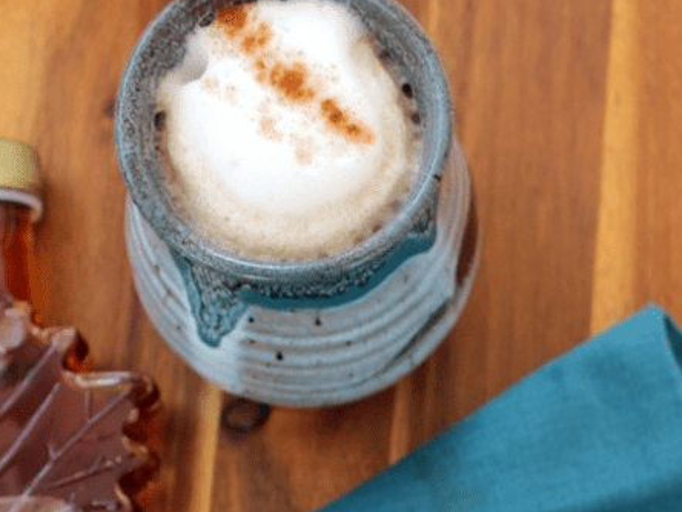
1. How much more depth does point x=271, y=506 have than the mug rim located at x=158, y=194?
10.3 cm.
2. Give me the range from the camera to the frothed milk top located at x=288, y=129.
49.5 cm.
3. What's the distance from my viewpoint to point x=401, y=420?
59.7 cm.
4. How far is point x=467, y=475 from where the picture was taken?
58.1 cm.
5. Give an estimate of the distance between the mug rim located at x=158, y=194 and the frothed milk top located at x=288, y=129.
3.5 cm.
